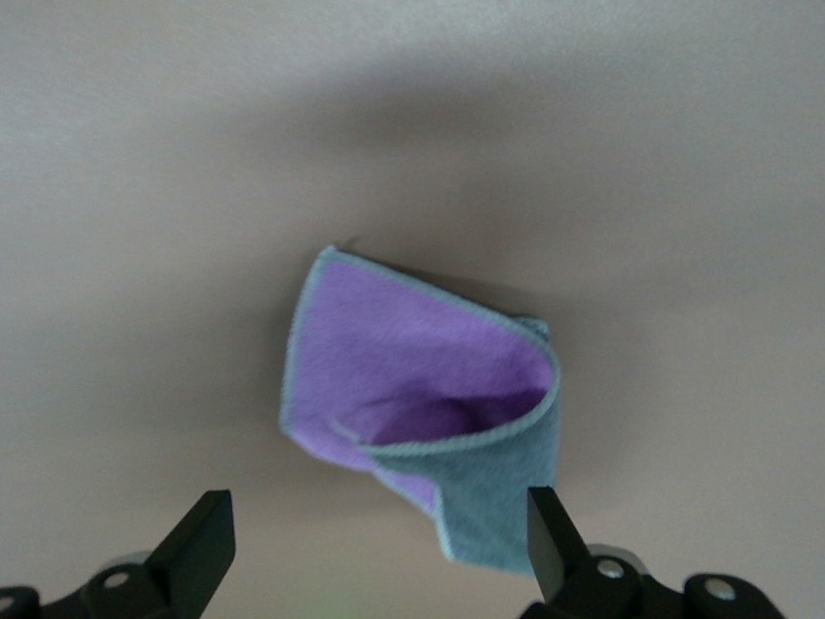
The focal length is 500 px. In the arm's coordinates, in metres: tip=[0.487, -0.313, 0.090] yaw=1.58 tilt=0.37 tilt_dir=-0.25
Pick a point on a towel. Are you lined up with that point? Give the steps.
Towel: pixel (426, 390)
Spot straight below the gripper: (409, 349)
Offset right in the image ≈ 0.008 m
Offset up in the image ≈ -0.024 m
Image right, in the arm's axes = (cos(yaw), sin(yaw)) = (cos(1.58), sin(1.58)) = (-0.009, 1.000)
Image up, in the arm's axes = (-sin(yaw), cos(yaw)) = (-1.000, -0.009)
Move = offset right × image right + offset up × image up = 0.008 × (-0.009, 1.000) + (-0.024) × (-1.000, -0.009) = (0.024, 0.008) m
Target = tip + move = (0.487, -0.313) + (0.024, 0.008) = (0.511, -0.305) m
Length of the move = √(0.024² + 0.008²) = 0.025 m
Lined up (within 0.02 m)? 0.025 ≥ 0.02, so no
